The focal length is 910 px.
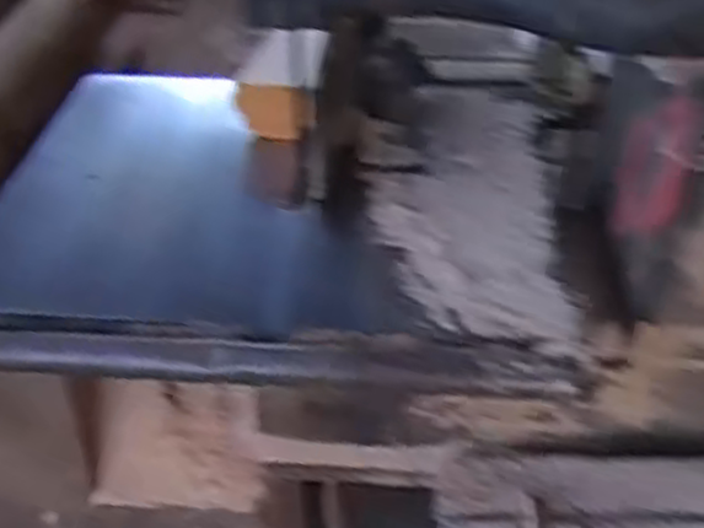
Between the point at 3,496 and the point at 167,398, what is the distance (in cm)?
31.3

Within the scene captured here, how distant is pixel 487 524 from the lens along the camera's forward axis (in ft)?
3.560

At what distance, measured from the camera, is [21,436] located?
1320mm

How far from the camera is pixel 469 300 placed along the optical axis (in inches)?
42.51

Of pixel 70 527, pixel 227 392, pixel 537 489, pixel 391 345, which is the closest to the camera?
pixel 391 345

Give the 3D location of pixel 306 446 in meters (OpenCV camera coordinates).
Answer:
(-0.067, 0.269, 1.332)

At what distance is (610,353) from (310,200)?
1.486ft

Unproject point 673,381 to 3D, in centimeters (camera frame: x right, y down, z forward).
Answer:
(41.8, 15.3, 119.1)

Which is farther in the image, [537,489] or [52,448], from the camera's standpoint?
[52,448]

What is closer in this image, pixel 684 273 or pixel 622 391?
pixel 684 273

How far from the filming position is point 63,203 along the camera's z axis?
130.0 cm

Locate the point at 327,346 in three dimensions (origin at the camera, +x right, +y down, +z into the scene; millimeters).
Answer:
(-27, 92, 1001)

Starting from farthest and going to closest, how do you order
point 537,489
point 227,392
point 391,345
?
point 227,392, point 537,489, point 391,345

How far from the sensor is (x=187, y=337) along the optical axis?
1.028m

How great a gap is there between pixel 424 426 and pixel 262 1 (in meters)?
0.638

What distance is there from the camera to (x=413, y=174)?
1308 millimetres

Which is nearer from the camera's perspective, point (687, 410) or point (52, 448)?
point (687, 410)

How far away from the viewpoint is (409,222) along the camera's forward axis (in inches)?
46.91

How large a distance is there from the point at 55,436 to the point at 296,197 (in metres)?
0.504

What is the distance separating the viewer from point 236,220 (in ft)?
3.952

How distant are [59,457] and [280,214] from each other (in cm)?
50.2

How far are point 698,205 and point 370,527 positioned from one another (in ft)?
3.064

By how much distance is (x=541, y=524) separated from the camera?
1095 millimetres
